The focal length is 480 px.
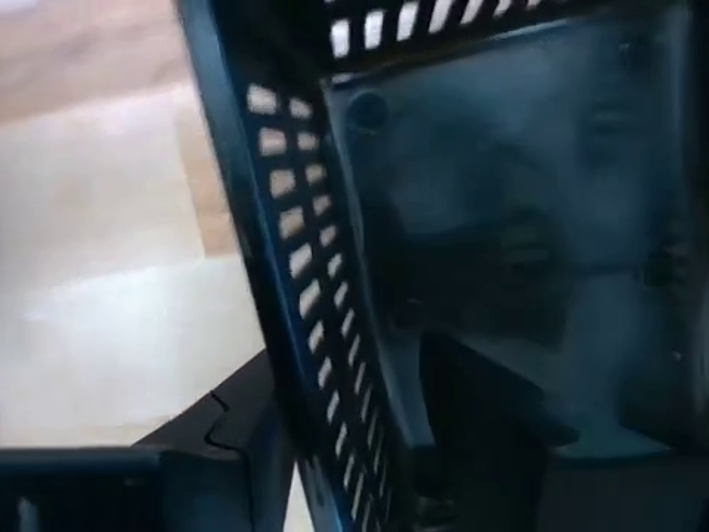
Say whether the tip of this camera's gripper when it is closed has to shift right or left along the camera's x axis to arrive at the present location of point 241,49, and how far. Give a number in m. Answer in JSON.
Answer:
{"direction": "left", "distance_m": 0.017}

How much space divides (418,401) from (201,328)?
0.210ft

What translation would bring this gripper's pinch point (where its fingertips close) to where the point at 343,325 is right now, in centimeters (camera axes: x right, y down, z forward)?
(-0.4, -0.8, -0.8)

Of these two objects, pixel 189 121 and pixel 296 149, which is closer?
pixel 296 149

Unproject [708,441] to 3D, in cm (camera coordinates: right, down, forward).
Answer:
(9.5, 4.8, 13.6)

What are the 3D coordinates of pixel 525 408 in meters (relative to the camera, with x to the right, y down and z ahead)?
(0.024, 0.020, 0.070)

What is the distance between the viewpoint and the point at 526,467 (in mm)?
64

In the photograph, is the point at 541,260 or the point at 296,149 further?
the point at 541,260

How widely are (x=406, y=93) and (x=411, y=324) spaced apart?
0.059m

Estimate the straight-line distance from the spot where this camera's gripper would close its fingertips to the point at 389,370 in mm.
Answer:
26

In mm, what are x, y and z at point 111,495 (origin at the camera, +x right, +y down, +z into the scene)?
(-18, 17, 34)

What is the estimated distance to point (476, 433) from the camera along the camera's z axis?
0.079 m

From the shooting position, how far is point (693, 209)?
124 millimetres

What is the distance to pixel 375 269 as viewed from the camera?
0.415ft

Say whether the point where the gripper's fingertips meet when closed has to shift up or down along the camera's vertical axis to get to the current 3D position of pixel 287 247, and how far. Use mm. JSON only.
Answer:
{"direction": "up", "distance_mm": 23}

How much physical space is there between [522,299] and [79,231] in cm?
12.1

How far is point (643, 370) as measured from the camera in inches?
5.22

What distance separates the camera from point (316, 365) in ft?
0.264

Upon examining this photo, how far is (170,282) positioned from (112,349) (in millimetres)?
27

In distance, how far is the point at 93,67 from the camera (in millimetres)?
117

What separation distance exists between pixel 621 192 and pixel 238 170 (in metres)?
0.101

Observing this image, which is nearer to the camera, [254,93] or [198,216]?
[254,93]

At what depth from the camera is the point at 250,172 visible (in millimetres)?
64

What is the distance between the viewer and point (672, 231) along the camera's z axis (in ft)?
0.410

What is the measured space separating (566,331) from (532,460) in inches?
3.00
